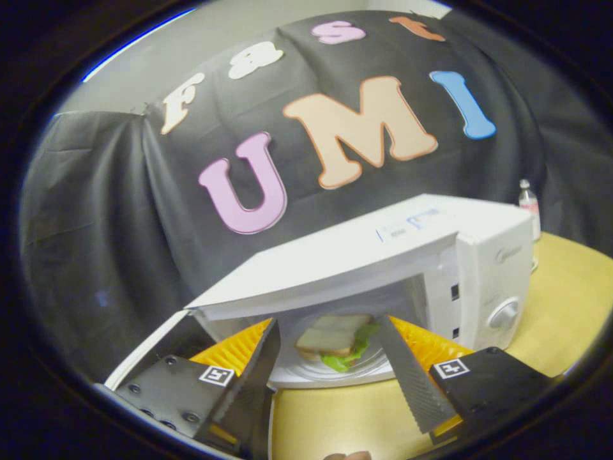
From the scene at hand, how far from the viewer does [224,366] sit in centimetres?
7.5

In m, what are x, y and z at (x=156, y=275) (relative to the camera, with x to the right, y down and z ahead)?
(-0.586, 0.189, 0.608)

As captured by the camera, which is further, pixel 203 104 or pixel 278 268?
pixel 203 104

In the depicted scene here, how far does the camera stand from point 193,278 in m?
0.70

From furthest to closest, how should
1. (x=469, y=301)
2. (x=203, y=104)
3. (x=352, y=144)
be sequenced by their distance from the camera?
(x=203, y=104) > (x=352, y=144) > (x=469, y=301)

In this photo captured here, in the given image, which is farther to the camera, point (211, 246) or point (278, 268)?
point (211, 246)

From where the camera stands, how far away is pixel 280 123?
0.51 meters

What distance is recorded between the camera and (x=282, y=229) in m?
0.59

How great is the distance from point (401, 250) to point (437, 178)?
43.5 centimetres

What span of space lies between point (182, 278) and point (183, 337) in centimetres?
64.1

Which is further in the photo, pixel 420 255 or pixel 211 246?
pixel 211 246

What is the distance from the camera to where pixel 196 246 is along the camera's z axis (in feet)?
2.25

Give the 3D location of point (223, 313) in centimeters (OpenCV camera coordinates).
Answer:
(-10.6, 11.5, 21.8)

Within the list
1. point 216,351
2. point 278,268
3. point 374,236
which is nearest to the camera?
point 216,351

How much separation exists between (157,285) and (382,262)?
801 mm

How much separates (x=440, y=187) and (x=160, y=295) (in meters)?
1.02

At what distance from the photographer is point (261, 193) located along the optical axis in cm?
58.1

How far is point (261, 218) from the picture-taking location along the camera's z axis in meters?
0.60

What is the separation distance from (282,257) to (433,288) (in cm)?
24.5

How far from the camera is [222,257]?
0.68 metres

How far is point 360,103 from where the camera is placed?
44.3 cm

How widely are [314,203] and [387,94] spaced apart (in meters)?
0.42

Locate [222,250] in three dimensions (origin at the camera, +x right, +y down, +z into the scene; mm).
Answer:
(-295, 78, 669)
